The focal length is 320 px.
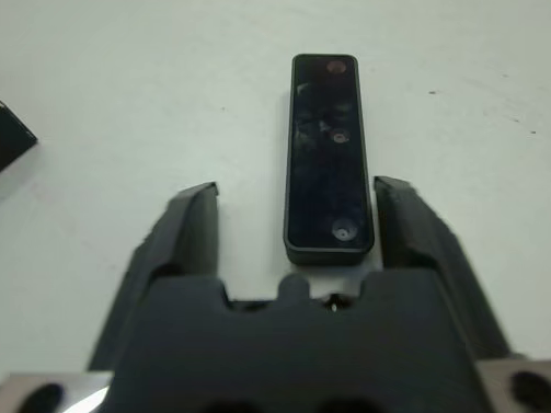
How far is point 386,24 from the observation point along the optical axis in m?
0.177

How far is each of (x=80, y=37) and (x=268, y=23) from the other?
3.97 inches

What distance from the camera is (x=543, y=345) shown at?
0.096 m

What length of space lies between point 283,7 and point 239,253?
0.151 metres

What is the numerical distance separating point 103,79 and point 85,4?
7.1cm

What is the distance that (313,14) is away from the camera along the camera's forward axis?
183mm

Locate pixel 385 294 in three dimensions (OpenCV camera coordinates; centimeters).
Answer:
(2.0, 1.6, 5.7)

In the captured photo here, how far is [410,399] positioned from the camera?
43mm

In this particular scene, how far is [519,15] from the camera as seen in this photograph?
0.583ft

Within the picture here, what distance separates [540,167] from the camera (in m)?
0.128

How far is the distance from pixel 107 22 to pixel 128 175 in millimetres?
109

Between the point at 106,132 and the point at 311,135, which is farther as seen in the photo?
the point at 106,132

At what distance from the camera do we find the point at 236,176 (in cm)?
13.2

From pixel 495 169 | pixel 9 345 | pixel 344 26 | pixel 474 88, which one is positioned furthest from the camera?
pixel 344 26

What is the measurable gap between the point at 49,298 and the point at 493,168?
0.172 m

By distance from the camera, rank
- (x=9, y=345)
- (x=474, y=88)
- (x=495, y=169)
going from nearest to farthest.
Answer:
(x=9, y=345) < (x=495, y=169) < (x=474, y=88)

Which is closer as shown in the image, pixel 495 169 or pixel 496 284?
pixel 496 284

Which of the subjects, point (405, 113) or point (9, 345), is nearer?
point (9, 345)

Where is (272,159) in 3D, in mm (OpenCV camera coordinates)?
(-1, -20, 135)

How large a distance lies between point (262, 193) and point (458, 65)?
0.406ft

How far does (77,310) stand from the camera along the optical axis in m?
0.110

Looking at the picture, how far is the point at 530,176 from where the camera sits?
0.126 meters

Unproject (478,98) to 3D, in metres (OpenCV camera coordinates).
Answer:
(0.097, -0.052, 0.148)
